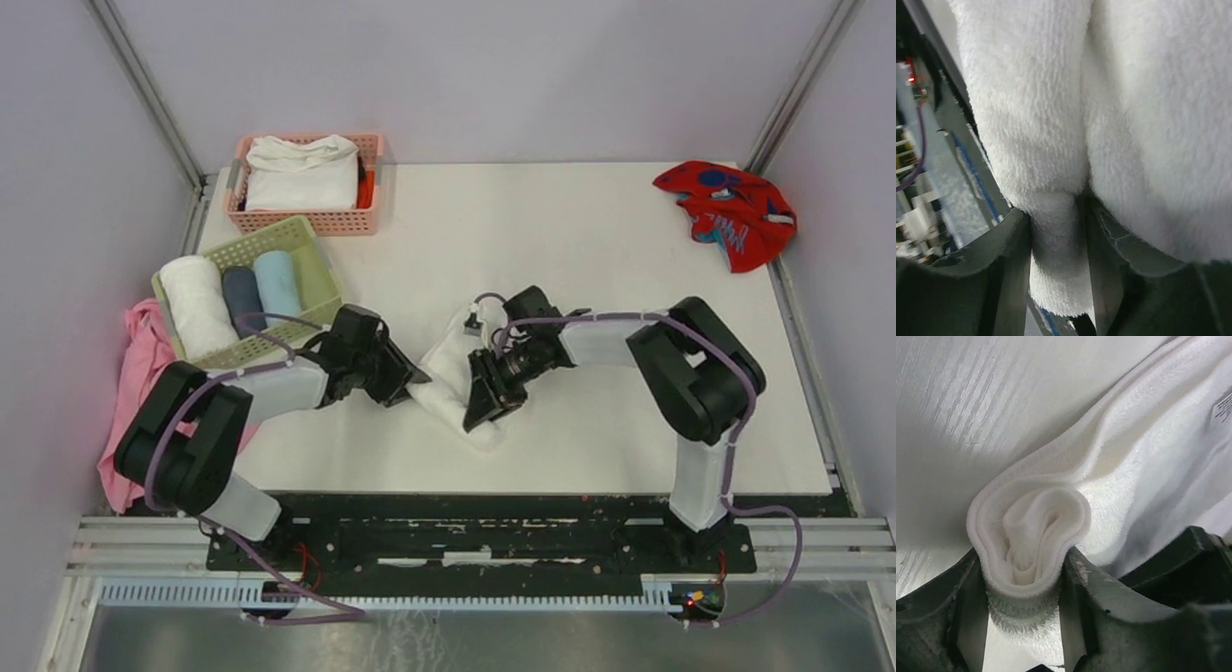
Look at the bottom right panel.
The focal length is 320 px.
1. I want the one farther from the camera, the spot at pixel x=1006, y=345 or the white towel @ x=1122, y=464.
a. the white towel @ x=1122, y=464 b. the spot at pixel x=1006, y=345
a
2. depth check: the spot at pixel x=1081, y=448 beyond the spot at pixel x=1151, y=543?
a. No b. Yes
a
3. Can you tell how far the spot at pixel x=1198, y=341 is from the camera?
a. 411 mm b. 161 mm c. 257 mm d. 101 mm
b
4. need distance the white towel @ x=1122, y=464 to the spot at pixel x=1198, y=341
a. 43 mm b. 71 mm
b
5. Find out if the spot at pixel x=1178, y=582 is farther than 500 mm from the camera
a. No b. Yes
a
6. 300 mm: is the spot at pixel x=1219, y=593 farther than that from the camera?
a. No b. Yes
a
7. What is the distance between the spot at pixel x=1081, y=448 and the spot at pixel x=1151, y=543, measured point to point?
a. 23 mm b. 93 mm c. 46 mm d. 185 mm
d
8. Need depth of the spot at pixel x=1214, y=602 from the camera.
a. 206 mm b. 20 mm c. 94 mm d. 43 mm
a
